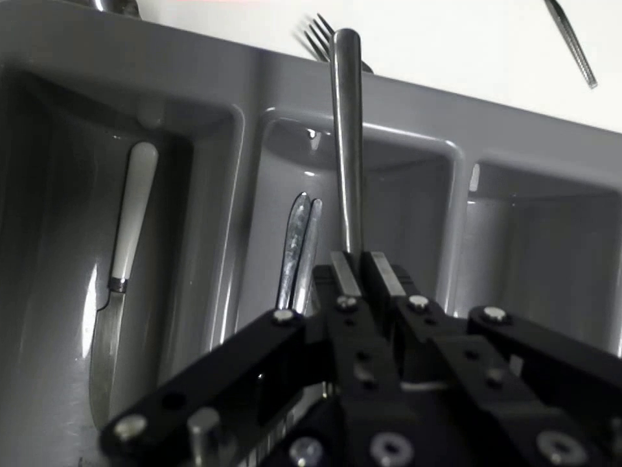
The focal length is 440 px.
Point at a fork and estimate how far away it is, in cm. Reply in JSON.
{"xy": [347, 130], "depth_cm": 17.3}
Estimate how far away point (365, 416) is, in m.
0.08
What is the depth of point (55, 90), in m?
0.23
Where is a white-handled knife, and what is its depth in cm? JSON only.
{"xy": [135, 194], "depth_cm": 30.4}
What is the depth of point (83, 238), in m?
0.29
